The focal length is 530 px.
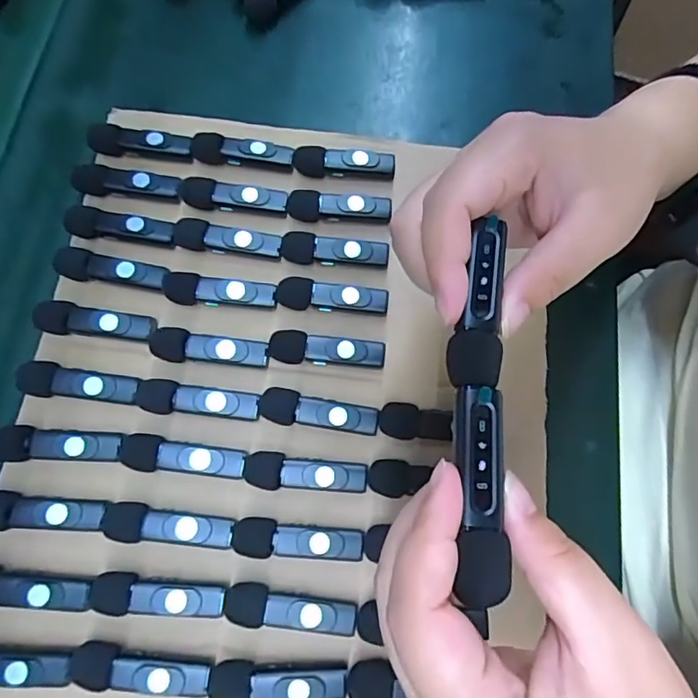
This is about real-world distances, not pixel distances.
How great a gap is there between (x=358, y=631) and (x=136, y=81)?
36.7cm

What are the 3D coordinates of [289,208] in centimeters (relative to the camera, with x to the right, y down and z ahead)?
(-3.7, -8.9, 33.1)

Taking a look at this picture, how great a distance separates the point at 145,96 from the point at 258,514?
28.3 centimetres

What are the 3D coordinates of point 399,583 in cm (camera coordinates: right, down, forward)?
(1.4, 6.5, 15.4)

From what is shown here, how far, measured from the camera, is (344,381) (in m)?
0.314

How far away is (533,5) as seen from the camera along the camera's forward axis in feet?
1.226

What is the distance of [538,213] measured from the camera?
20.2cm

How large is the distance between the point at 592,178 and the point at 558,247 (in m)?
0.029

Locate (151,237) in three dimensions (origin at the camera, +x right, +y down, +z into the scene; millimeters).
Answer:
(-119, -68, 323)

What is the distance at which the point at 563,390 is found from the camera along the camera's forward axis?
12.20 inches

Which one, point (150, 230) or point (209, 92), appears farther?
point (209, 92)

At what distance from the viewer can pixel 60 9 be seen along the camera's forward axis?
398 millimetres

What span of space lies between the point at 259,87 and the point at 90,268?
0.167 meters

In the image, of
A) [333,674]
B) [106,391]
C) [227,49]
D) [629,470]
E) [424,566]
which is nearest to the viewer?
[424,566]

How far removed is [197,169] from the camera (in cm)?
34.6

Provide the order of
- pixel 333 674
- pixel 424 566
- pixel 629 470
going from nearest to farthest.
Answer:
pixel 424 566 < pixel 333 674 < pixel 629 470

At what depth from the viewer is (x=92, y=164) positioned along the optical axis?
335mm

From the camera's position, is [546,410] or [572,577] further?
[546,410]

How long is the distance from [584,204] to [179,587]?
0.255m

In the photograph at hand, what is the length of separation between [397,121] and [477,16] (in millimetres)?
112

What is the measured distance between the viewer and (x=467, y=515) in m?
0.166

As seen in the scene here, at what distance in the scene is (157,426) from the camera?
0.300 m

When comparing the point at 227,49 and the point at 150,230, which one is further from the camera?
the point at 227,49
